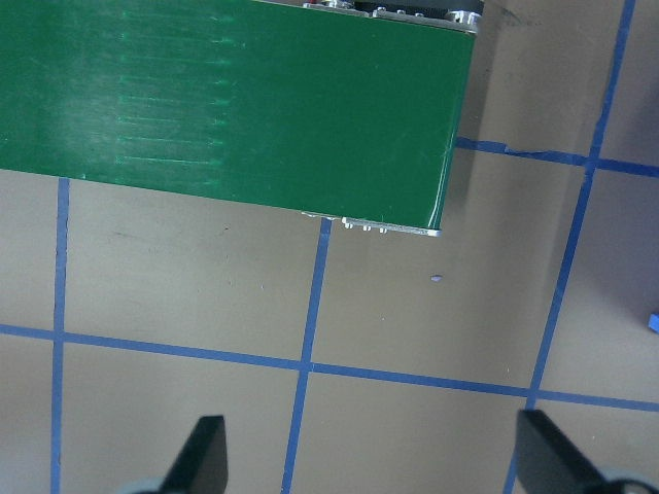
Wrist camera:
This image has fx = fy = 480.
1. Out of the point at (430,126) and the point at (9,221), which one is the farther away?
That's the point at (9,221).
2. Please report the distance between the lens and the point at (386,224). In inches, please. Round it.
The camera is 15 inches from the point at (386,224).
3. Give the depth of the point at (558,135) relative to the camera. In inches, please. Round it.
17 inches, roughly.
